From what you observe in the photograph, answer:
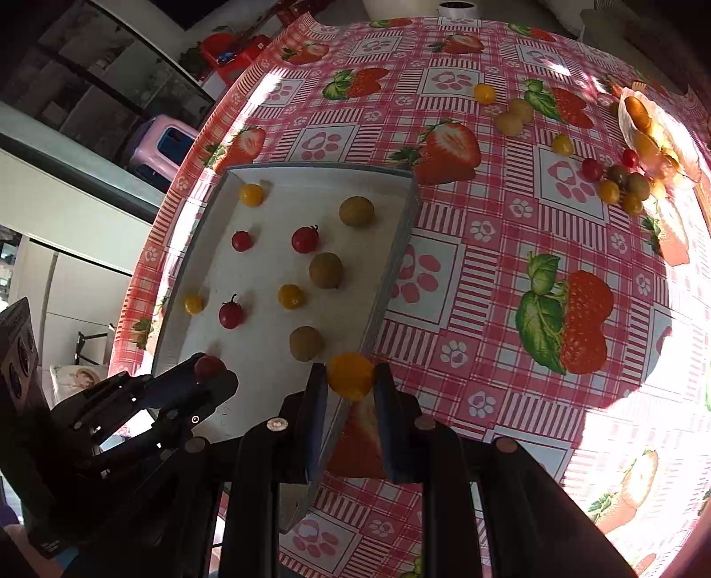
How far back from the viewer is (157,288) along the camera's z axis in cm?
27.3

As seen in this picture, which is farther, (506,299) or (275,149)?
(275,149)

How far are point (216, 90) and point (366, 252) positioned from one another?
7.221ft

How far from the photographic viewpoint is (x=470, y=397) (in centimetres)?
16.4

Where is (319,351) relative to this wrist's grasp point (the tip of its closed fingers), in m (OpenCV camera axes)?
(-0.022, -0.002, 0.066)

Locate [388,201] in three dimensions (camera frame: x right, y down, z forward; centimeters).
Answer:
(3.2, -8.3, 21.0)

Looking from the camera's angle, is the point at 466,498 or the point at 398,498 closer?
the point at 466,498

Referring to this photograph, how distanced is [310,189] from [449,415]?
0.742 ft

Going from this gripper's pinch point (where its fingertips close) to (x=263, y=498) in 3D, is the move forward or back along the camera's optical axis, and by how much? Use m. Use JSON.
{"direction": "back", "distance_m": 0.079}

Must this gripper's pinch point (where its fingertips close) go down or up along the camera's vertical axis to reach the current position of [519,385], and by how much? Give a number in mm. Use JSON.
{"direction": "down", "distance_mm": 19}

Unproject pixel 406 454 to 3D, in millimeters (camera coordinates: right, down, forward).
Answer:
(17, 45, 71)

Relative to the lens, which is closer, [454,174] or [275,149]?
[454,174]

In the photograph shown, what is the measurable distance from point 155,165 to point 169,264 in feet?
4.075

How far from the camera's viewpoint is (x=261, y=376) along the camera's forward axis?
0.219m

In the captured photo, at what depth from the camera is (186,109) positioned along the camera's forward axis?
4.291ft

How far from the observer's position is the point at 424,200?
20.3 centimetres

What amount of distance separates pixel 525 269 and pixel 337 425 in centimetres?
17.1

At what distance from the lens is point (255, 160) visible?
29.2 cm

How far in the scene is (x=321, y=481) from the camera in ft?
0.604

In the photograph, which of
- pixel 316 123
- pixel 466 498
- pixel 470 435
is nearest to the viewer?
pixel 466 498

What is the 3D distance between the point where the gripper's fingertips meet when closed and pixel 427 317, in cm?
8.3

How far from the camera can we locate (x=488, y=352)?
166 millimetres

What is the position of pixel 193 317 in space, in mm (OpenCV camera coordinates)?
(-172, 15, 267)

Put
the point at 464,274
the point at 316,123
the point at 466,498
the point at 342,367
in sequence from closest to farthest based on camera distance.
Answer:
the point at 466,498
the point at 342,367
the point at 464,274
the point at 316,123

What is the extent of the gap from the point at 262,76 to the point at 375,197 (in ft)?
1.040

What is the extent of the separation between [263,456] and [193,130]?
1.666m

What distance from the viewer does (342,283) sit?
0.210 meters
